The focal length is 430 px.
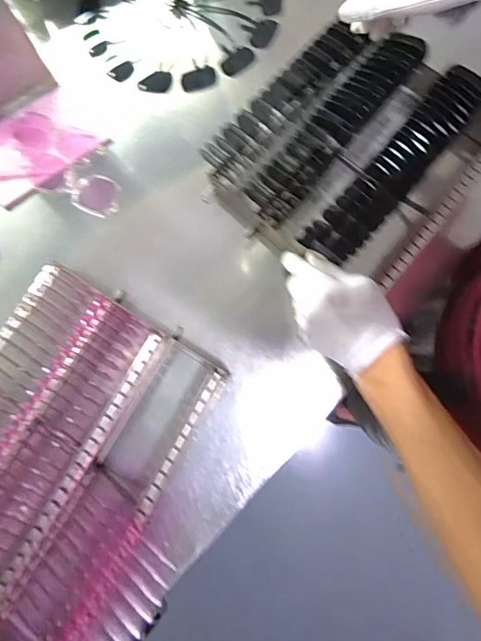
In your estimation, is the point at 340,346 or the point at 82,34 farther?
the point at 82,34

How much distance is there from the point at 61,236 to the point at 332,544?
1.515m

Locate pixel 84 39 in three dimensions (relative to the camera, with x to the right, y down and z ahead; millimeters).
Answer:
(-256, -456, 587)

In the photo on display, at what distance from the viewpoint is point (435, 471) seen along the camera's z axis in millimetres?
390

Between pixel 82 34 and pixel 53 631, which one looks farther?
pixel 82 34

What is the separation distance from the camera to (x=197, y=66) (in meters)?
0.571

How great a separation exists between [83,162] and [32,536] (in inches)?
16.61

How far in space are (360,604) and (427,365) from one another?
3.910 ft

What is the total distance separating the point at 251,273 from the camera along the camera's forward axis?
586 mm

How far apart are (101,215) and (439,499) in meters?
0.462

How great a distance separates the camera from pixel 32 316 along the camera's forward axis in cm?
48.3

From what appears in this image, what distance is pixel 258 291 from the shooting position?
59.1 cm

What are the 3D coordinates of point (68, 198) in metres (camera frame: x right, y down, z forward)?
(-0.235, -0.170, 0.553)

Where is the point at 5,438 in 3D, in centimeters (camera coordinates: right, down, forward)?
(-24.0, 10.6, 48.0)

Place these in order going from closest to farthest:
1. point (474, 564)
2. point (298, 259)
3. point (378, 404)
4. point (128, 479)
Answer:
point (474, 564)
point (378, 404)
point (298, 259)
point (128, 479)

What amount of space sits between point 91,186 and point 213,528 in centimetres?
42.6

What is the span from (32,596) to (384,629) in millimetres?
1308

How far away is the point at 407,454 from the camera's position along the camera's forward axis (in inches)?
16.12

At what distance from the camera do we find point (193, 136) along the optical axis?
567 millimetres

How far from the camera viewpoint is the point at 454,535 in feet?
1.211

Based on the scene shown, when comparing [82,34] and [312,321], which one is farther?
[82,34]

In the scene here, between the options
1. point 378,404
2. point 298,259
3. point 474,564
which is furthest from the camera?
point 298,259

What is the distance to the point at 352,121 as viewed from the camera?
47.7cm
